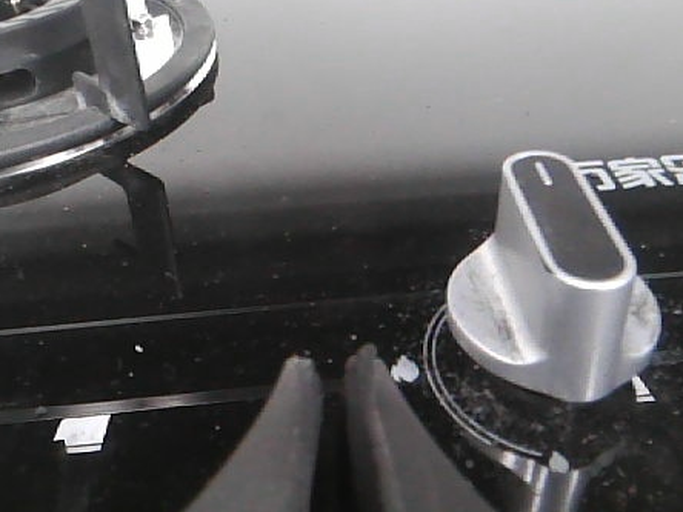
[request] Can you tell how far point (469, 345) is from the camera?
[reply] Seen from the camera, point (469, 345) lies at a depth of 15.5cm.
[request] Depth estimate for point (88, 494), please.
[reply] The z-distance from the camera to point (88, 494) is 15.3cm.
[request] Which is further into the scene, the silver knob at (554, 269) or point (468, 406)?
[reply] Ranking the silver knob at (554, 269) and point (468, 406) by depth, the farther comes out as point (468, 406).
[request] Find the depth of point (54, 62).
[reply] From where the picture was taken, point (54, 62) is about 28.9cm away.
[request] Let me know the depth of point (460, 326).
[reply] The camera's distance to point (460, 326) comes out to 15.7cm.
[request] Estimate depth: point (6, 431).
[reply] The z-distance from the camera to point (6, 431) is 16.8cm.
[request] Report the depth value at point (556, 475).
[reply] As far as I can tell, point (556, 475) is 15.0cm from the camera.
